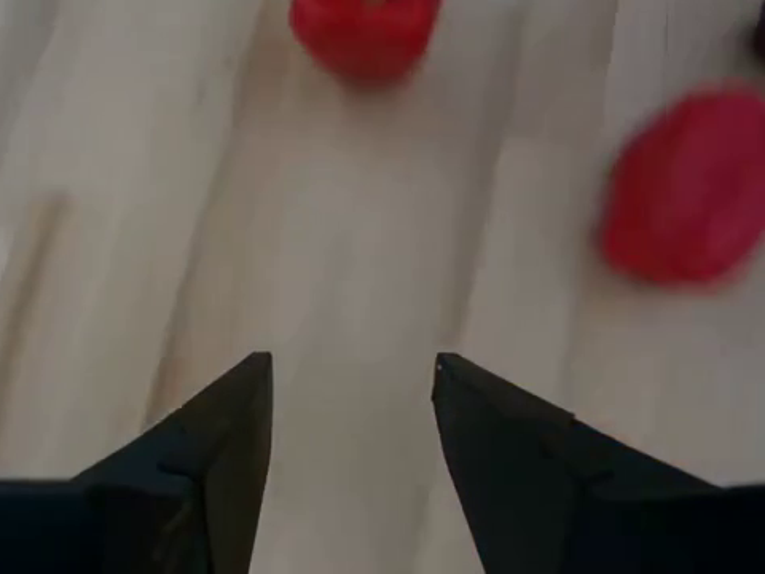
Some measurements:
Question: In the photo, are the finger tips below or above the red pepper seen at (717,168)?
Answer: Below.

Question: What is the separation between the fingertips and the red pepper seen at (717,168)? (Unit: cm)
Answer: 18.4 cm.

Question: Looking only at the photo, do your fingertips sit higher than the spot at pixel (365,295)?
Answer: No.

